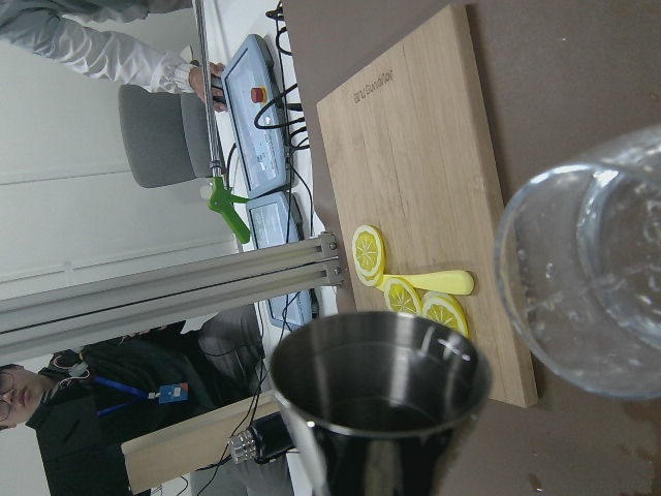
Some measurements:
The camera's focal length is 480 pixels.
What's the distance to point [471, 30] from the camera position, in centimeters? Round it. Roughly 38 cm
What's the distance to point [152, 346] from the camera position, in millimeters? Roughly 1531 mm
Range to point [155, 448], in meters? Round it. Roughly 1.10 m
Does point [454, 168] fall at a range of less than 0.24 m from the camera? No
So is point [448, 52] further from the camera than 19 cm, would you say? Yes
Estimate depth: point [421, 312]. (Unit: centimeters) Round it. Roughly 47 cm
